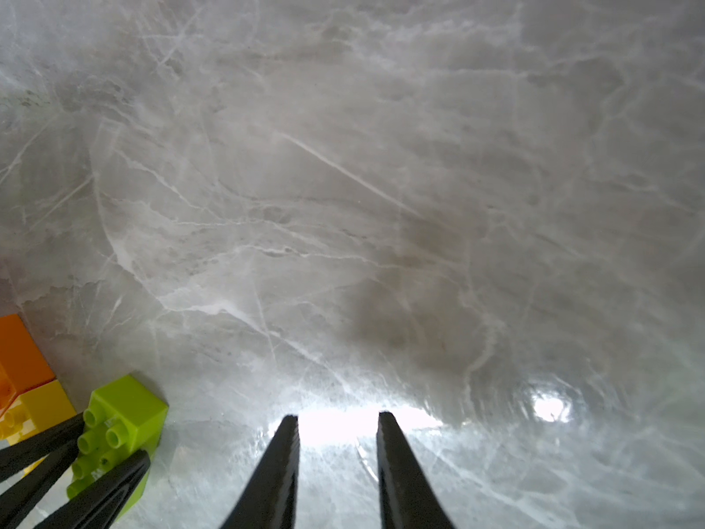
Identify whether the lime green brick near 124,414 is left or right of the gripper in the image.
A) right
B) left
B) left
Identify whether the orange brick near 1,355 is left or right of the gripper in the image.
A) left
B) right
A) left
How far forward of the tool tip is the orange brick near 1,355, along the tool axis?
A) 4 cm
B) 7 cm
B) 7 cm
Along the approach direction, how far must the gripper still advance to reach the lime green brick near 124,414?
A) 2 cm
B) 4 cm
B) 4 cm
